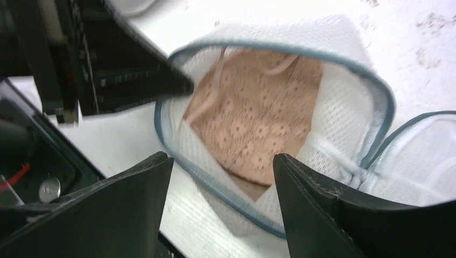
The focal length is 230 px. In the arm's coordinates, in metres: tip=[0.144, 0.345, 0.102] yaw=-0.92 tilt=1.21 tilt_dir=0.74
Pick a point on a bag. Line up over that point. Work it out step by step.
Bag: pixel (311, 41)
Spot straight below the gripper: (237, 169)
Offset right in the image ≈ 0.061 m
Offset up in the image ≈ 0.070 m
Image right, in the arm's axes = (cos(yaw), sin(yaw)) = (cos(-0.92), sin(-0.92)) = (0.606, -0.796)
Image up, in the arm's axes = (-sin(yaw), cos(yaw)) = (0.796, 0.606)
Move = offset right × image right + offset up × image up = 0.061 × (0.606, -0.796) + 0.070 × (0.796, 0.606) = (0.093, -0.006) m
Target = tip + move = (0.144, 0.345) + (0.093, -0.006) = (0.237, 0.339) m
Length of the move = √(0.093² + (-0.006)²) = 0.093 m
Already lined up (within 0.02 m)? 0.093 ≥ 0.02, so no
